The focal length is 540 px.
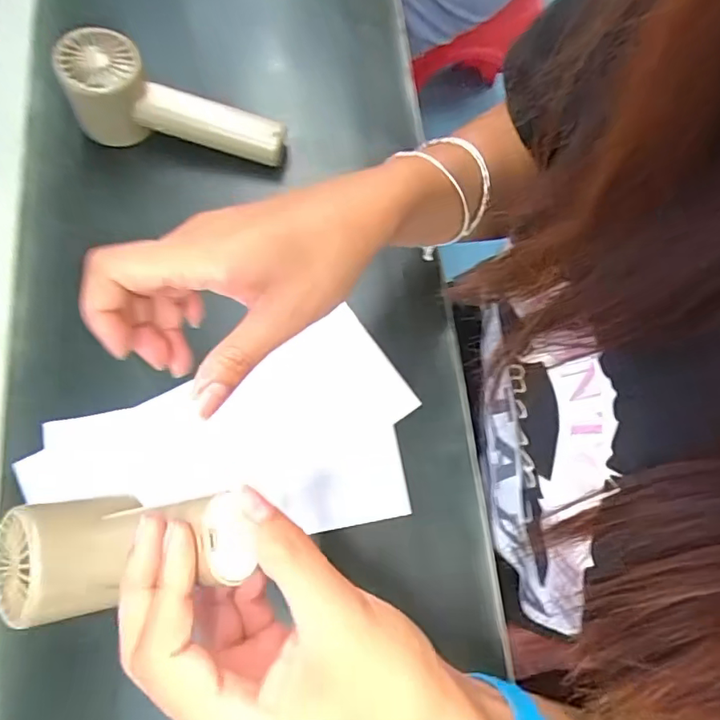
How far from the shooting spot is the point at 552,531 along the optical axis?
24.5cm

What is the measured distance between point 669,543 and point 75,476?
0.337m

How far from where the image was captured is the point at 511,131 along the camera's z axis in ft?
1.128

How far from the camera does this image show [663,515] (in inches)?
8.06

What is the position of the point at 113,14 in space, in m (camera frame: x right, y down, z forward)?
(-0.302, -0.423, 0.661)

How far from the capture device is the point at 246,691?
176 mm

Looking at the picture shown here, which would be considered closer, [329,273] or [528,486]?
[329,273]

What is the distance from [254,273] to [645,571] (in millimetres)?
194

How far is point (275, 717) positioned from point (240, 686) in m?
0.015

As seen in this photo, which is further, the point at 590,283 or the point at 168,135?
the point at 168,135

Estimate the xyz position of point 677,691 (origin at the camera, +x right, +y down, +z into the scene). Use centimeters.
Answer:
(11.1, 11.6, 18.8)

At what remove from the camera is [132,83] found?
0.381m

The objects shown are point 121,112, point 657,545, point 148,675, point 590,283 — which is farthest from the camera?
point 121,112

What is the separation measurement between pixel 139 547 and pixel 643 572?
191 millimetres

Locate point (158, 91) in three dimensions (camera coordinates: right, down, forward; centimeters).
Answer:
(-14.8, -19.7, 39.6)

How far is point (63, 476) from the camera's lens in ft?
1.152

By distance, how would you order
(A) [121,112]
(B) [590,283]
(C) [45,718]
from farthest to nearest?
(A) [121,112] > (C) [45,718] > (B) [590,283]

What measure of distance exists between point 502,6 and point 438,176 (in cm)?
67.7

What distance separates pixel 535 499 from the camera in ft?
0.855

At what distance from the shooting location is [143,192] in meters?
0.432

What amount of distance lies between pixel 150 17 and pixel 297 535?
71.3 cm

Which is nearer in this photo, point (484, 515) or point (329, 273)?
point (329, 273)

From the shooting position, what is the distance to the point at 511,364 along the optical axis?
0.278m
